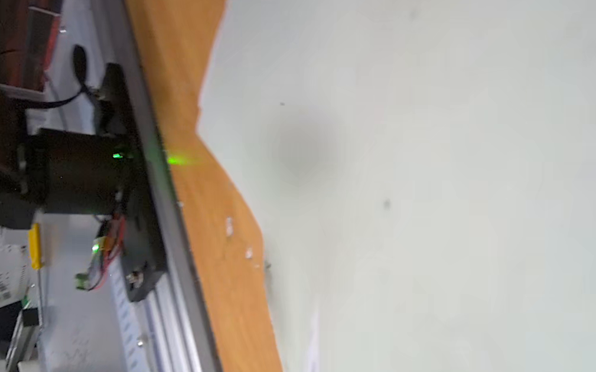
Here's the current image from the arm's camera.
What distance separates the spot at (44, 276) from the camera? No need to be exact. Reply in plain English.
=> The depth of the spot at (44, 276) is 61 cm.
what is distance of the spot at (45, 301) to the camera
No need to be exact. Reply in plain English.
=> The z-distance from the camera to the spot at (45, 301) is 61 cm.
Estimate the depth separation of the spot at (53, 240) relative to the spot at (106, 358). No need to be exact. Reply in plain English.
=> Depth-wise, the spot at (53, 240) exceeds the spot at (106, 358) by 18 cm.
